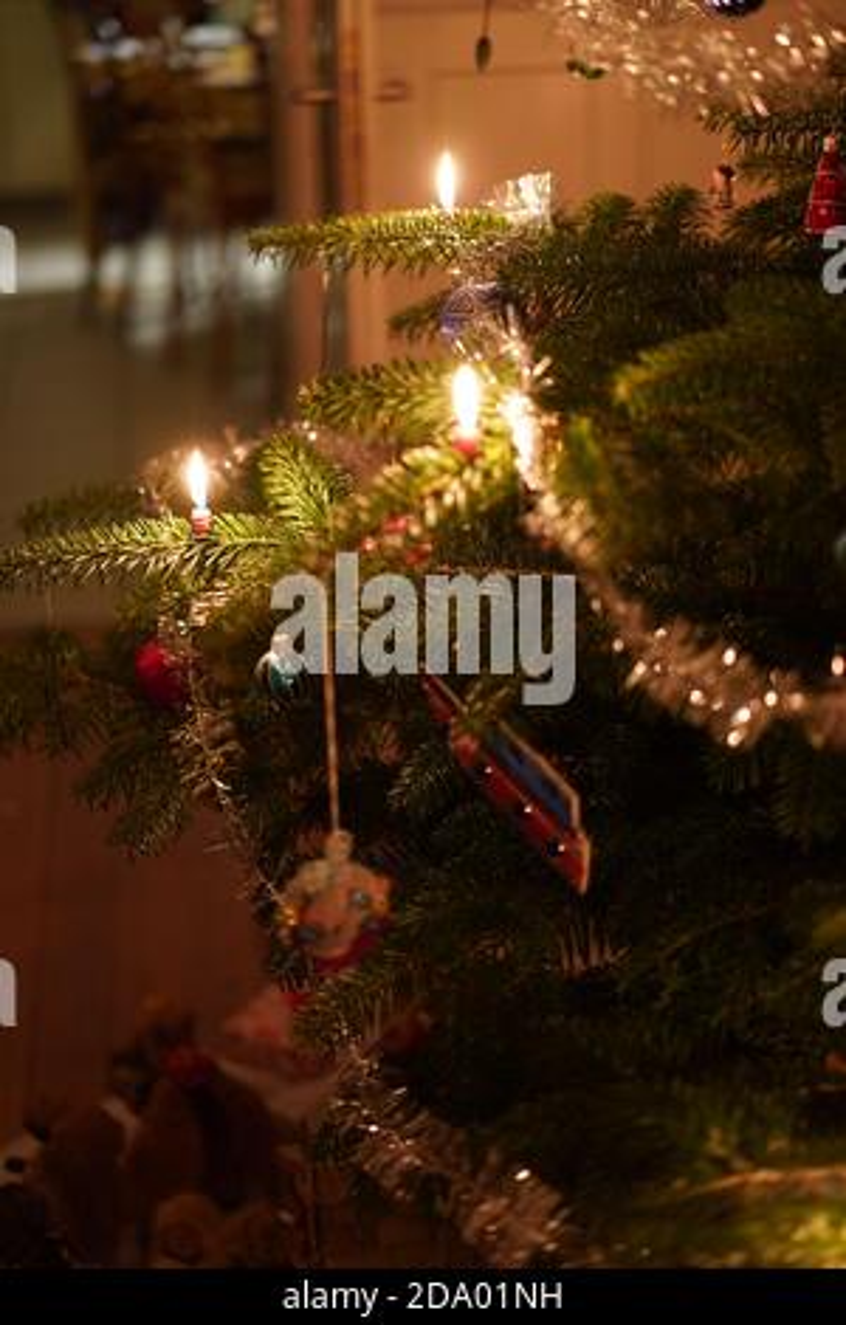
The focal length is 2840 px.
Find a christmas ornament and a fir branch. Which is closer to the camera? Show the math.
Christmas ornament: pixel (520, 787), depth ≈ 191.2 cm
Fir branch: pixel (384, 241), depth ≈ 220.3 cm
Comparison: 191.2 < 220.3
Closer: christmas ornament
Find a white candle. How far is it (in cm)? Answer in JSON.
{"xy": [198, 494], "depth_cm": 208.7}
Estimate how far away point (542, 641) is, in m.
1.992
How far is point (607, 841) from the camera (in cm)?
202.7
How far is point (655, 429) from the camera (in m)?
1.895
